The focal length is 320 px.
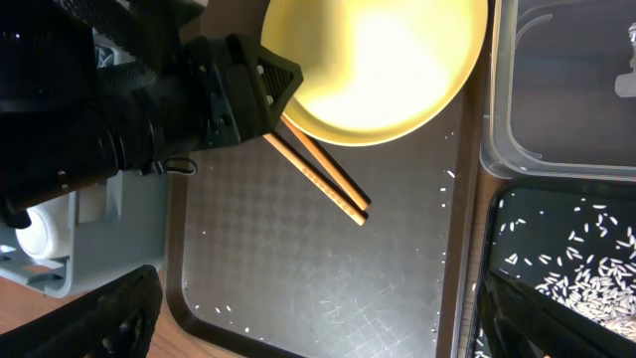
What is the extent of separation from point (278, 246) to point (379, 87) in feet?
0.571

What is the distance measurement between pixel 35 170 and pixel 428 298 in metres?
0.264

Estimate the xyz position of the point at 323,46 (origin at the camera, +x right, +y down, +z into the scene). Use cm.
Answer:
(0.8, -11.9, 29.2)

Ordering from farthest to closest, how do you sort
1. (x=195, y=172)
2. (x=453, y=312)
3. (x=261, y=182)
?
1. (x=195, y=172)
2. (x=261, y=182)
3. (x=453, y=312)

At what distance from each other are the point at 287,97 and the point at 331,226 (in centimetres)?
11.9

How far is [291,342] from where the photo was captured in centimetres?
31.0

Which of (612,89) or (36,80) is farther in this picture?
(612,89)

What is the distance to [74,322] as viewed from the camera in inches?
2.45

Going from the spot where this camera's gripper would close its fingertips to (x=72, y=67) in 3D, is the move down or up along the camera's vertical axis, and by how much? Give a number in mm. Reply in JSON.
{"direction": "up", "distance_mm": 79}

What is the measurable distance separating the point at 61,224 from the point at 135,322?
28.5cm

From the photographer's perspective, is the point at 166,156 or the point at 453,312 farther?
the point at 453,312

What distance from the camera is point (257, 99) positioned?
20.1cm

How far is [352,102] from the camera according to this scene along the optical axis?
0.282m

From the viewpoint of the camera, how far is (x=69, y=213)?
286 millimetres

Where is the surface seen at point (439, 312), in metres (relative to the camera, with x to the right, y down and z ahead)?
(0.099, 0.107, 0.254)

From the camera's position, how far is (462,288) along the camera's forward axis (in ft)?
0.807

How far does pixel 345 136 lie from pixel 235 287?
0.195 meters

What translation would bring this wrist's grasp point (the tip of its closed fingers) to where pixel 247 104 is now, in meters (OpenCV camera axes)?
(-0.040, -0.078, 0.098)

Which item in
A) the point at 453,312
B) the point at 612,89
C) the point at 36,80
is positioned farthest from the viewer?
the point at 453,312

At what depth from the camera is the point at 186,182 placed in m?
0.361

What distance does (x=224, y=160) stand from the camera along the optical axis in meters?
0.339

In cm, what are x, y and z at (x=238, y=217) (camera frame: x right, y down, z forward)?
(-7.9, 4.1, 33.3)

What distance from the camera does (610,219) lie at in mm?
211

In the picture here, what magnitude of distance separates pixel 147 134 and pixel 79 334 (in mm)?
131

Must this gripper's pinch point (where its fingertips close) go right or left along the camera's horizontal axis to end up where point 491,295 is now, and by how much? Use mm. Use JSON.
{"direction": "right", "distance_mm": 49}

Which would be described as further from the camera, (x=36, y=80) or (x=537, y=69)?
(x=537, y=69)

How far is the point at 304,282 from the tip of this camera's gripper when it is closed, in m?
0.218
